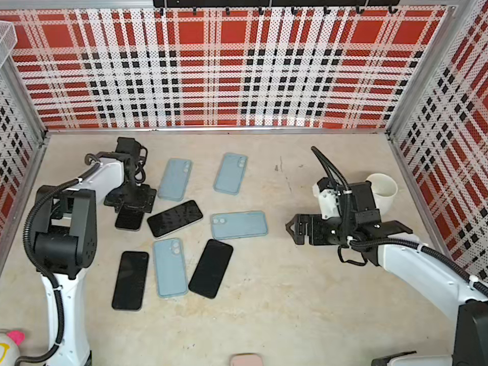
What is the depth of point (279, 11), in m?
0.964
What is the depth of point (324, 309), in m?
0.865
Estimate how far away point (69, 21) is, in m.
0.973
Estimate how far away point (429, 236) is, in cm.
101.1
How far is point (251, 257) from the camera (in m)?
0.960
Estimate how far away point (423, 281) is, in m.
0.535
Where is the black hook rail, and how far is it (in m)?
(361, 1), 0.896 m
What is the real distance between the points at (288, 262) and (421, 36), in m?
0.708
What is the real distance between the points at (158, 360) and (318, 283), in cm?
41.4
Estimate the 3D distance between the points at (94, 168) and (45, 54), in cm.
53.6
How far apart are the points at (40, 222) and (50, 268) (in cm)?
8.1
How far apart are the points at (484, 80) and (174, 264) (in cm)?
86.3
